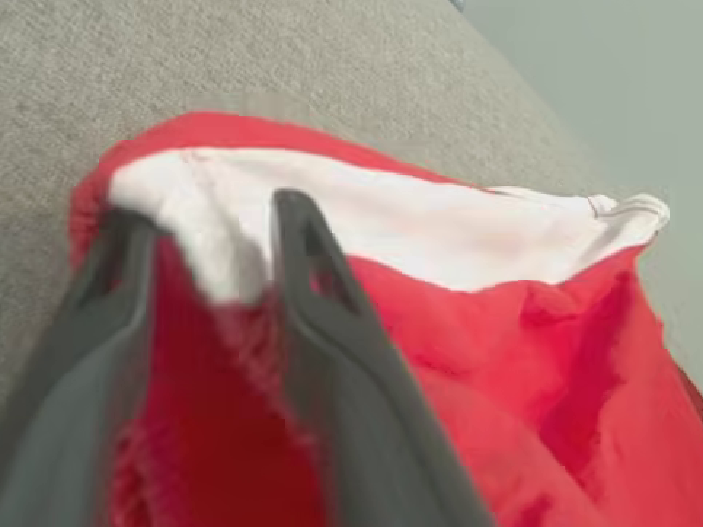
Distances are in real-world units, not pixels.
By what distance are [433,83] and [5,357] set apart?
213mm

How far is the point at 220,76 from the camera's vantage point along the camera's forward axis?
188 mm

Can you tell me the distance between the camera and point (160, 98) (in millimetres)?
169

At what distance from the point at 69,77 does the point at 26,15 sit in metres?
0.017

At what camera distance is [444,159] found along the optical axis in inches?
10.69

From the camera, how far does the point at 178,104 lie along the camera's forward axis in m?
0.172

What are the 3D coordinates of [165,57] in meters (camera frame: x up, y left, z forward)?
(0.053, 0.047, 0.173)

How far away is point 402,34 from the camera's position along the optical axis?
28.5 cm

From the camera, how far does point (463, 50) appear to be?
0.338 meters

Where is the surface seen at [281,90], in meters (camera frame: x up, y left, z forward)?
(0.051, 0.020, 0.206)

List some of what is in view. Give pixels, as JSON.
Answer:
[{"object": "garment", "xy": [540, 371]}]

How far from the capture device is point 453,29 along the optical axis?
1.116 feet

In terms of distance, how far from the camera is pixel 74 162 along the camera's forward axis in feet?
0.472

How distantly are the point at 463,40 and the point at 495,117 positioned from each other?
4.5 centimetres

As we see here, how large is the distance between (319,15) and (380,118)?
0.041 meters
